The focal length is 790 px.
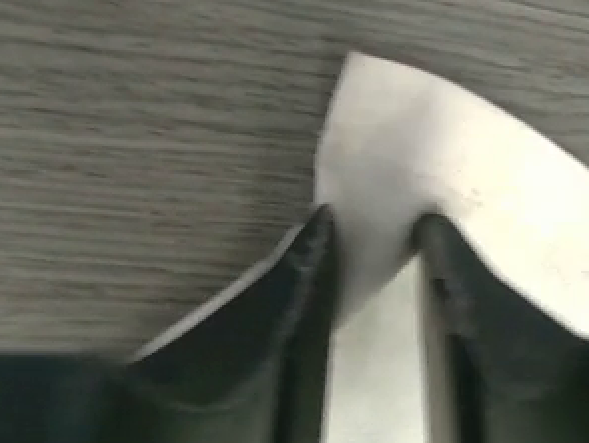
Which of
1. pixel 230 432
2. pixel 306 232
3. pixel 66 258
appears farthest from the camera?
pixel 66 258

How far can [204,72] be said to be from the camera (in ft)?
0.480

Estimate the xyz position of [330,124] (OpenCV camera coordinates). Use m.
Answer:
(0.007, -0.019, 0.149)

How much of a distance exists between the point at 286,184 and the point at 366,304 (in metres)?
0.028

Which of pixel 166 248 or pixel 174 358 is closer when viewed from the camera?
pixel 174 358

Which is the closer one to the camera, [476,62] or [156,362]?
[156,362]

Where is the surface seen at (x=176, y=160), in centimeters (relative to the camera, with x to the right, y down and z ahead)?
(-2.1, -1.2, 14.9)

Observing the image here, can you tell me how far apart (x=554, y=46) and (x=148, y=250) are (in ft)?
0.292

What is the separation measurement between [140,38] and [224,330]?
0.241 ft

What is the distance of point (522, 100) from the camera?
0.505ft

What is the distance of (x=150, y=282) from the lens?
15.2cm

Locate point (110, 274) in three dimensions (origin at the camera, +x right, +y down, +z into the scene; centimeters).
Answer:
(-3.3, 0.9, 15.1)

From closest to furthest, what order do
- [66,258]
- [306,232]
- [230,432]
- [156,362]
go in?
[230,432] < [156,362] < [306,232] < [66,258]

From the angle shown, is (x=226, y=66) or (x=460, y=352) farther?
(x=226, y=66)

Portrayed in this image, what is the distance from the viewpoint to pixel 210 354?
3.26 inches

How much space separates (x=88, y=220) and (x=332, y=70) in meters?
0.052

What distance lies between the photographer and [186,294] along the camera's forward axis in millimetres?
154

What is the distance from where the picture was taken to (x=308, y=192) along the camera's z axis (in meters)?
0.152

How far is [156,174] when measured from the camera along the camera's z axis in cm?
14.9

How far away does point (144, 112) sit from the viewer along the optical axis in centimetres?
14.6

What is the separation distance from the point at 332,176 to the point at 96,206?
4.3cm

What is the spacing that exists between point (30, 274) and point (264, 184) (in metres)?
0.044

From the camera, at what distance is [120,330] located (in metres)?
0.153
